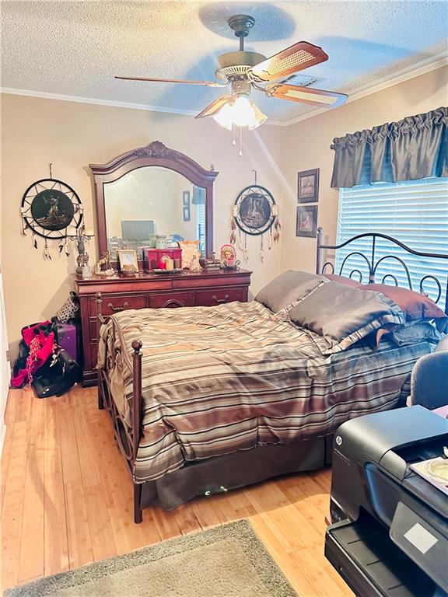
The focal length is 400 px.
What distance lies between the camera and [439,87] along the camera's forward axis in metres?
2.77

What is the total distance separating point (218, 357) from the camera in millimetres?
2182

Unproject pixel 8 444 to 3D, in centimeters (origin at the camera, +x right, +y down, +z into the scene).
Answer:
(-144, 98, 267)

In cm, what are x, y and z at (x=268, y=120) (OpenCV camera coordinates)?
(49, -197, 439)

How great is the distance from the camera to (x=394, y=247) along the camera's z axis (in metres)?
3.19

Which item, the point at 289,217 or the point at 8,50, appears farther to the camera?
the point at 289,217

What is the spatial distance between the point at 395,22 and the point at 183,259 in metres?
2.62

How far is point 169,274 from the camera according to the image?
388 cm

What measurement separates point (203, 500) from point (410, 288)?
2.11 metres

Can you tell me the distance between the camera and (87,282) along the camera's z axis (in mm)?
3430

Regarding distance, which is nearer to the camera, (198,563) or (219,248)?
(198,563)

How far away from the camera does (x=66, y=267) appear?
12.5ft

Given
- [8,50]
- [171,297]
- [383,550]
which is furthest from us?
[171,297]

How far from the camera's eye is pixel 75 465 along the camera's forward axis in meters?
2.45

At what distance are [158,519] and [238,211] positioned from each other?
3.29 m

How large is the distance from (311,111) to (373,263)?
1774 mm

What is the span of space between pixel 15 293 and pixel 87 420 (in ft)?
4.88

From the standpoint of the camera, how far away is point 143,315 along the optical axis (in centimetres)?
301

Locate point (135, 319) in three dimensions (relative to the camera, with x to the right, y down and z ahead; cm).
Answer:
(-65, 15, 293)

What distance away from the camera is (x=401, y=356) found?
8.18 ft

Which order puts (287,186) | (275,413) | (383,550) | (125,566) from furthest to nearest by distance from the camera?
(287,186) → (275,413) → (125,566) → (383,550)

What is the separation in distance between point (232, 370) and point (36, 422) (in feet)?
5.76

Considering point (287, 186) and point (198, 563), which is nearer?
point (198, 563)
